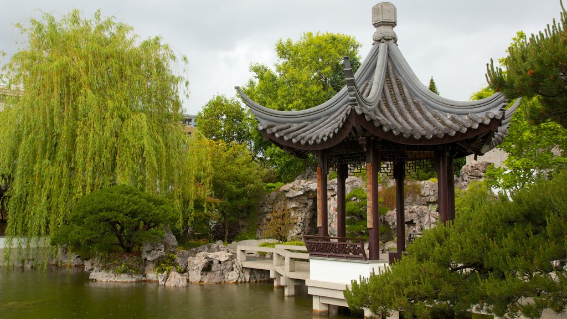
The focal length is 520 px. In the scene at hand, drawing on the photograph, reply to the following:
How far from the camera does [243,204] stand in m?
17.1

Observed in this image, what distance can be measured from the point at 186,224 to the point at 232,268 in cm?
543

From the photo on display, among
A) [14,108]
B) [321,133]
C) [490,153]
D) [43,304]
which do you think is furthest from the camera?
[490,153]

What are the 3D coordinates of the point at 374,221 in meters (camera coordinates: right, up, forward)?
(1.18, -0.80, 6.71)

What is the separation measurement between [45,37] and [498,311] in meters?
11.4

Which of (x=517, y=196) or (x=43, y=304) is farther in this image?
(x=43, y=304)

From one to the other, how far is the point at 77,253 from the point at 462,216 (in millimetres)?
11678

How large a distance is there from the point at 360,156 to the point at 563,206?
447 centimetres

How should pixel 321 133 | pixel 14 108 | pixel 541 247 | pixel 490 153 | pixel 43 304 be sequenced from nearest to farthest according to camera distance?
pixel 541 247 < pixel 321 133 < pixel 43 304 < pixel 14 108 < pixel 490 153

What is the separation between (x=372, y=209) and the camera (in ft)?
22.1

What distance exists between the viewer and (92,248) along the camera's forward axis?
35.2 ft

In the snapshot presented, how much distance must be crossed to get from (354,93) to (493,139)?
2.70 metres

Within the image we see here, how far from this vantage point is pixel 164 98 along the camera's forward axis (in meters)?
12.6

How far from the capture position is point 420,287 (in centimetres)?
335

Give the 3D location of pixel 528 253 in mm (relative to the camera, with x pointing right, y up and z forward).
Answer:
(1389, -532, 2945)

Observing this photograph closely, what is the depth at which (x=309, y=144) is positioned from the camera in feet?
22.8

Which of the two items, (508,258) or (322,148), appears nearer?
(508,258)

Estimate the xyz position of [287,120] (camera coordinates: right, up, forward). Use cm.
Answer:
(6, 56, 740)

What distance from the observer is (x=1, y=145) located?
11.1 m

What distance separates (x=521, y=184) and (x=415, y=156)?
10.3ft

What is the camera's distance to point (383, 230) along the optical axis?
14047 mm

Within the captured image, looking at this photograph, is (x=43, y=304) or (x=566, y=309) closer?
(x=566, y=309)

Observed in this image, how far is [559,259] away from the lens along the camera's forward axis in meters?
2.91
